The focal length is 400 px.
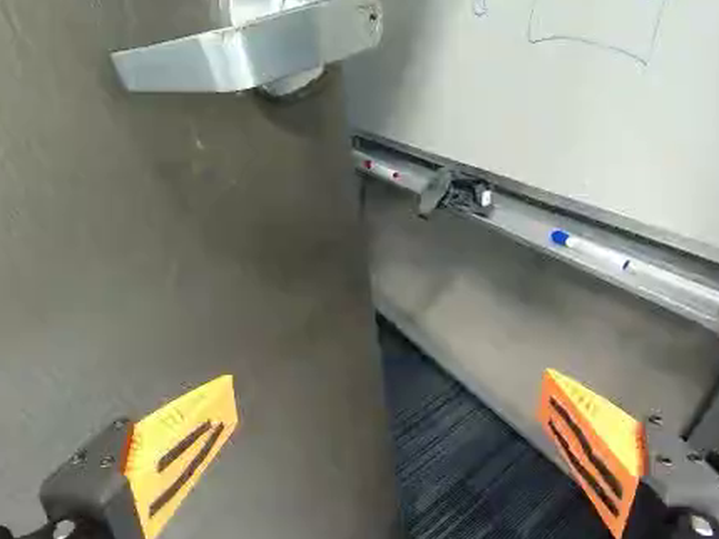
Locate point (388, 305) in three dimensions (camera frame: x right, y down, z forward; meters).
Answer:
(0.112, 0.134, 1.471)

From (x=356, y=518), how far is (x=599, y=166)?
2.033 ft

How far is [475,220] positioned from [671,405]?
0.507 m

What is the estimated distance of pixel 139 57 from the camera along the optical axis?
0.185 metres

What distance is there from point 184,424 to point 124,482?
0.033 metres

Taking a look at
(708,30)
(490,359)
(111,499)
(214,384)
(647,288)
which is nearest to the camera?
(111,499)

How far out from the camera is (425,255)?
116.5 centimetres

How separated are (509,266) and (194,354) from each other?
2.594 feet

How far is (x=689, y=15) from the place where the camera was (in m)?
0.414

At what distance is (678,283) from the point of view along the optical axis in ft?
1.612

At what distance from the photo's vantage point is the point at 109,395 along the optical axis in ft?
0.722

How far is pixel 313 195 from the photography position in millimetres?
339

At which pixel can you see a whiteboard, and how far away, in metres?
(502,82), 0.636 metres

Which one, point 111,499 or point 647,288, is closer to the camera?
point 111,499

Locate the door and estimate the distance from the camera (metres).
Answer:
(50, 275), 0.186 metres

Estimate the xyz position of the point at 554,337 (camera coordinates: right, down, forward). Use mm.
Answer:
(442, 153, 872)

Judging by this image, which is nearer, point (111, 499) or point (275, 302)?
point (111, 499)

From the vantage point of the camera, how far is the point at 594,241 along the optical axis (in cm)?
58.1

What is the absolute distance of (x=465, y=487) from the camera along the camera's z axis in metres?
0.954
